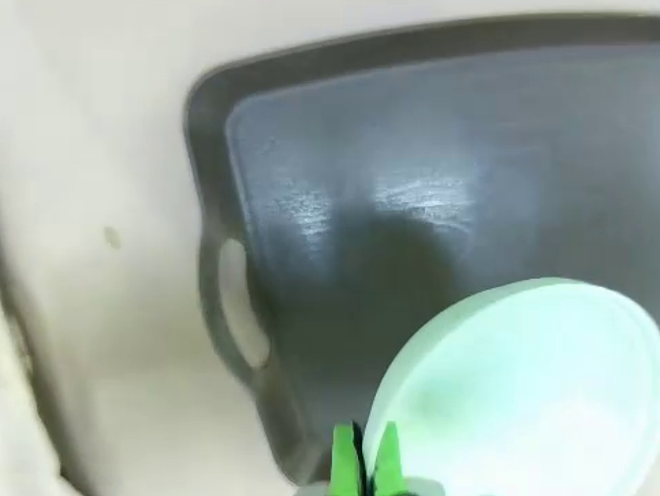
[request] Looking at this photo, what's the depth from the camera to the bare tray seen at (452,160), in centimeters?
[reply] It's 31 centimeters away.
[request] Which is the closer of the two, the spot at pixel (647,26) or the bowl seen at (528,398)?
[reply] I'd say the bowl seen at (528,398).
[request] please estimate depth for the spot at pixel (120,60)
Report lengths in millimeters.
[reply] The spot at pixel (120,60) sits about 275 millimeters away.
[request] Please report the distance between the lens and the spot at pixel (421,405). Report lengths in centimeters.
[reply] I'd say 16 centimeters.
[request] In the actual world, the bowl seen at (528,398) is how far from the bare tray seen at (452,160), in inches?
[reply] About 7 inches, straight-line.
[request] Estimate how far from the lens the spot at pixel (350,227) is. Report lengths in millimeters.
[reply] 310 millimeters, roughly.
